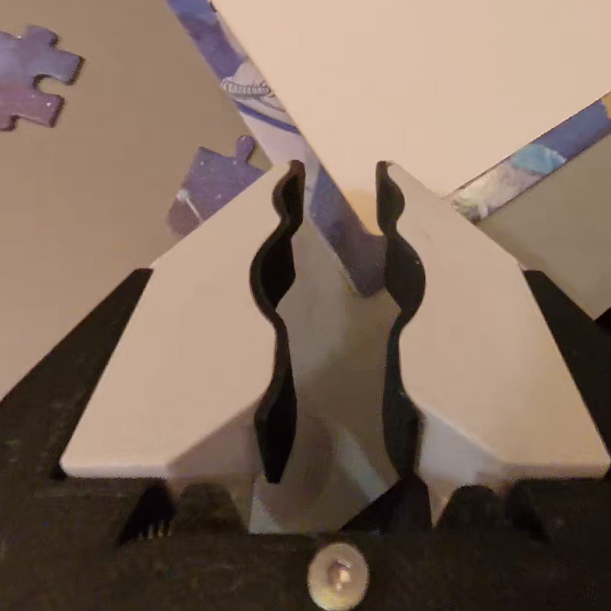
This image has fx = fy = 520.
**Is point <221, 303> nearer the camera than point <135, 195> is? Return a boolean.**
True

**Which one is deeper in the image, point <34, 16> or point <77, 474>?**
Point <34, 16>.

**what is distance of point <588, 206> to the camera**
Around 0.189 m.

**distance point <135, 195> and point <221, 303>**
Around 0.096 m.

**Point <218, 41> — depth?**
Around 0.178 m.

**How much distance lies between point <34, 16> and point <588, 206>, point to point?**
Around 0.211 m.

